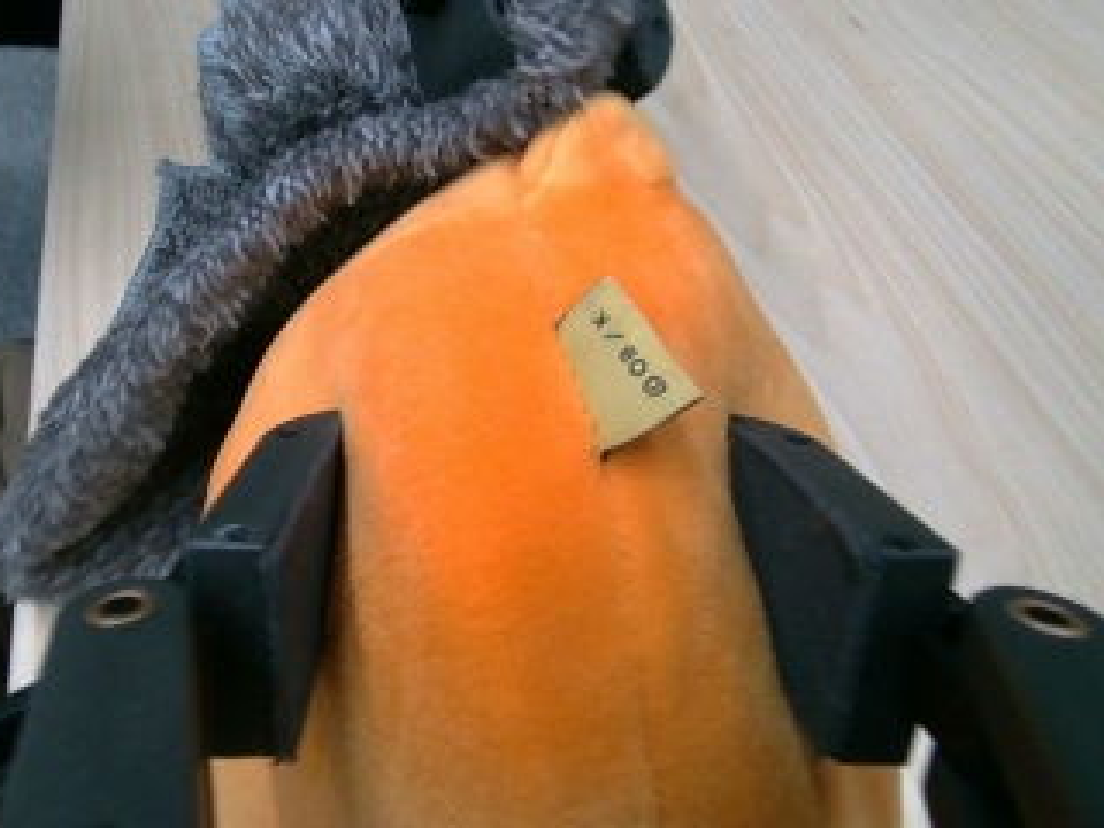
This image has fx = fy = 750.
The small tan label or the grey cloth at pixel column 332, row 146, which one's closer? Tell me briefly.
The small tan label, I think.
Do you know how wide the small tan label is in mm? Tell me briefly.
About 11 mm across.
